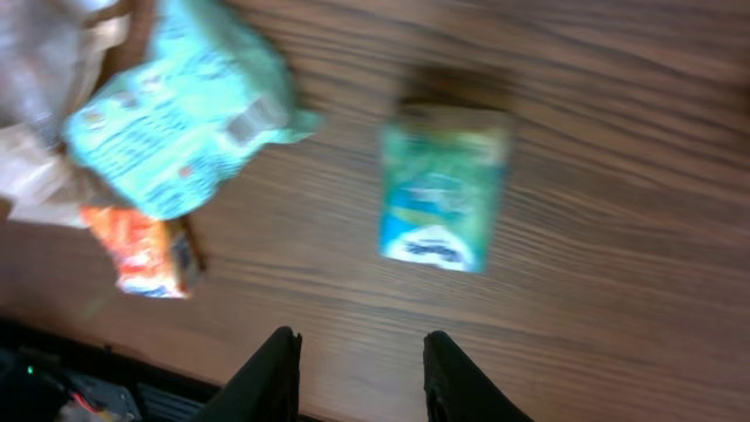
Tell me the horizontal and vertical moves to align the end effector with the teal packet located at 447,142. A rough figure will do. right 3 cm, then up 3 cm
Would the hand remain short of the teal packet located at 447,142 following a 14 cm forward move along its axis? nope
